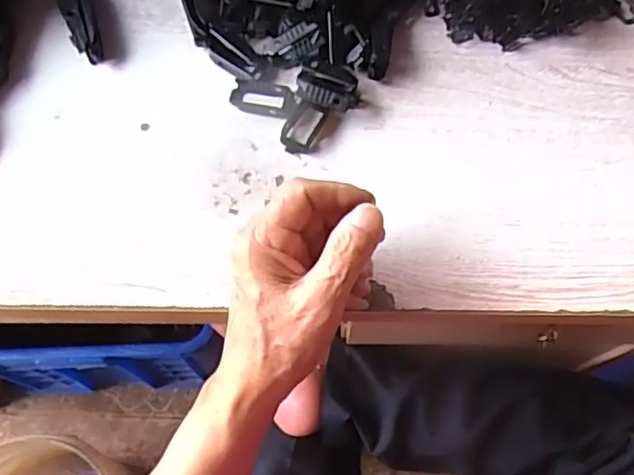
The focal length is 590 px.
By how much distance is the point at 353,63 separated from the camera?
0.447 m

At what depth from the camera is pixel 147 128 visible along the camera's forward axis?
1.430 ft

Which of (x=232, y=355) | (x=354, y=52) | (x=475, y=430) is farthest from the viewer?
(x=475, y=430)

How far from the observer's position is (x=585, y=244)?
1.338 feet

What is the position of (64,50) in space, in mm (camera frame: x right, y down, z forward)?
(-190, -141, 448)

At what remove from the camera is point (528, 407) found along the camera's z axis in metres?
0.538

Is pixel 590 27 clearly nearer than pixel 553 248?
No

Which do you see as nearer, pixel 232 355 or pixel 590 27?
pixel 232 355

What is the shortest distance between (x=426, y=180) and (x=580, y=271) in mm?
121

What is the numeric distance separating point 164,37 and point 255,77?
0.081 meters

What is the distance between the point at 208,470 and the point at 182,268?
13.6 cm

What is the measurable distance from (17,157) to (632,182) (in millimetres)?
444

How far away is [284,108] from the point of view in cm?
44.2

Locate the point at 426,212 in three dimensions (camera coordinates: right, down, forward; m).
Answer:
(0.076, -0.017, 0.410)

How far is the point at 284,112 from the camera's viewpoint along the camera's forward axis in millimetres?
440

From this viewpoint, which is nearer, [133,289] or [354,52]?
[133,289]

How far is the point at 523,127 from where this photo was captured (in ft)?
1.464

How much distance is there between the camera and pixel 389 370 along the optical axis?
1.784 feet

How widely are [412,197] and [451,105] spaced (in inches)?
3.46

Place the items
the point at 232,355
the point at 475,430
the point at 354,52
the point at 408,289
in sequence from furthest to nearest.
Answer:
1. the point at 475,430
2. the point at 354,52
3. the point at 408,289
4. the point at 232,355

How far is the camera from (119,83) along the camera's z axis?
0.451 m

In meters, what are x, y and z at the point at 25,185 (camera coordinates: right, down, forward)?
(-0.204, -0.037, 0.417)

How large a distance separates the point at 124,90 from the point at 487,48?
28.5 cm
